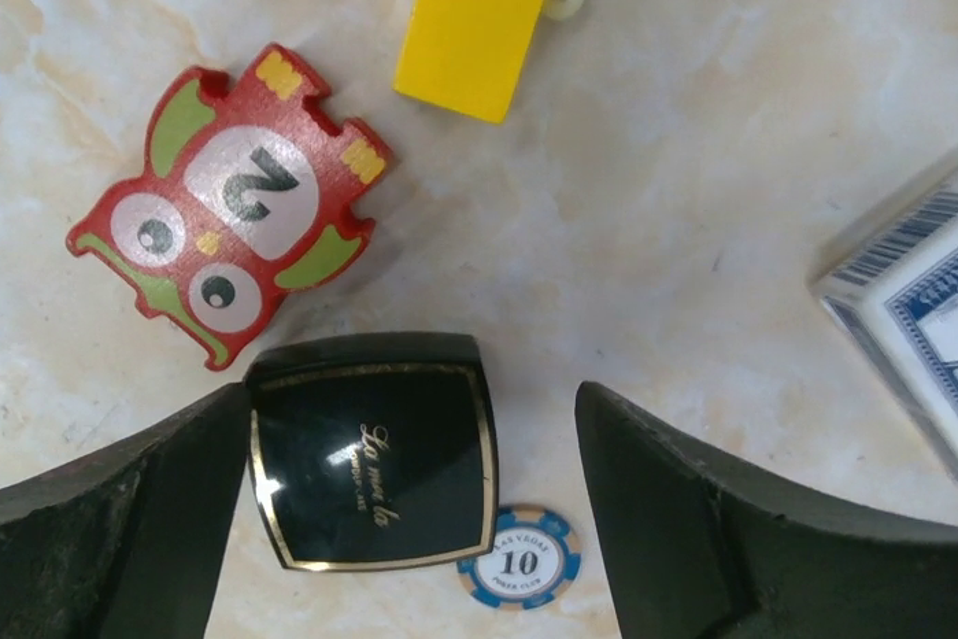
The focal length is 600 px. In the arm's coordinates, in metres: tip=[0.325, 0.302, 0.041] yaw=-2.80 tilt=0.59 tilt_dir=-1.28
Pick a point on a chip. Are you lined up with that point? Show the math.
Chip: pixel (516, 577)
Going straight down, the gripper lands at: (413, 395)
Error right in the picture ≈ 0.034 m
Error up in the picture ≈ -0.076 m
Picture right, in the arm's axes = (cos(yaw), sin(yaw)) = (cos(-2.80), sin(-2.80)) = (-0.942, -0.335)
Picture up, in the arm's axes = (-sin(yaw), cos(yaw)) = (0.335, -0.942)
Move = error right × picture right + error up × picture up = 0.034 × (-0.942, -0.335) + (-0.076) × (0.335, -0.942) = (-0.057, 0.060) m
Target = tip + move = (0.325, 0.302) + (-0.057, 0.060) = (0.268, 0.362) m
Distance to move = √((-0.057)² + 0.060²) = 0.083 m
Lined up (within 0.02 m)? 0.083 ≥ 0.02, so no
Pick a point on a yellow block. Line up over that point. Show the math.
Yellow block: pixel (474, 15)
Going straight down, the gripper lands at: (413, 395)
Error right in the picture ≈ 0.012 m
Error up in the picture ≈ 0.085 m
Picture right, in the arm's axes = (cos(yaw), sin(yaw)) = (cos(-2.80), sin(-2.80)) = (-0.942, -0.335)
Picture up, in the arm's axes = (-sin(yaw), cos(yaw)) = (0.335, -0.942)
Move = error right × picture right + error up × picture up = 0.012 × (-0.942, -0.335) + 0.085 × (0.335, -0.942) = (0.017, -0.084) m
Target = tip + move = (0.325, 0.302) + (0.017, -0.084) = (0.342, 0.218) m
Distance to move = √(0.017² + (-0.084)²) = 0.086 m
Lined up to begin with (within 0.02 m)? 0.086 ≥ 0.02, so no
